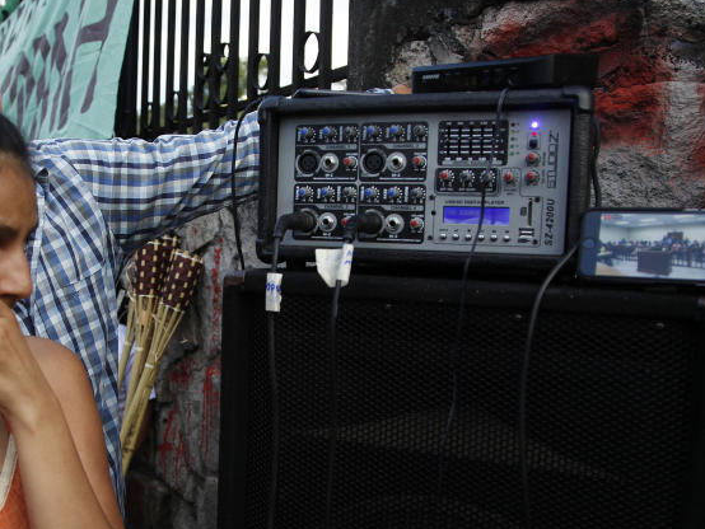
Prompt: What's the depth to the smartphone? Give it in centimetres.
Response: 107.1

Prompt: Relative to the camera, is the black mixer amplifier farther off than the plaid shirt sleeve located at 164,177?
Response: No

Prompt: Going by depth from the camera, is point 699,516 the nearer one relative to point 239,427?
Response: Yes

Prompt: How much is the distance from the smartphone located at 668,247 to point 552,106? Give it in centimetres.
Response: 19.9

Prompt: From this vantage point, how far off is point 552,106? Give it in centimetres.
Response: 113.6

Prompt: Can you tell how far point 488,496 is from the camera? Give it in centimetres.
Response: 113.2

